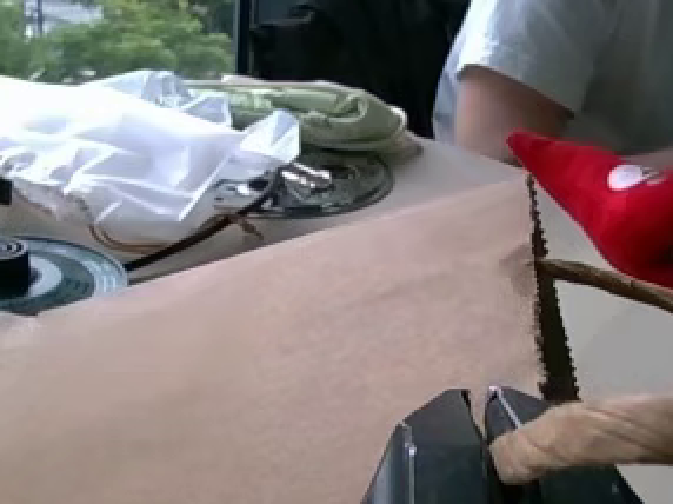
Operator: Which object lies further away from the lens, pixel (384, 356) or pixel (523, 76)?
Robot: pixel (523, 76)
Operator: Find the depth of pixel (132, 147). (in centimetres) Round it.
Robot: 57 cm
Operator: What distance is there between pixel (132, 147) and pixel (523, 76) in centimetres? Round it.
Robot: 42 cm
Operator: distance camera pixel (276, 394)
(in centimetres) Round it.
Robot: 15 cm
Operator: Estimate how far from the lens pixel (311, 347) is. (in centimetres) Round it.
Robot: 16 cm
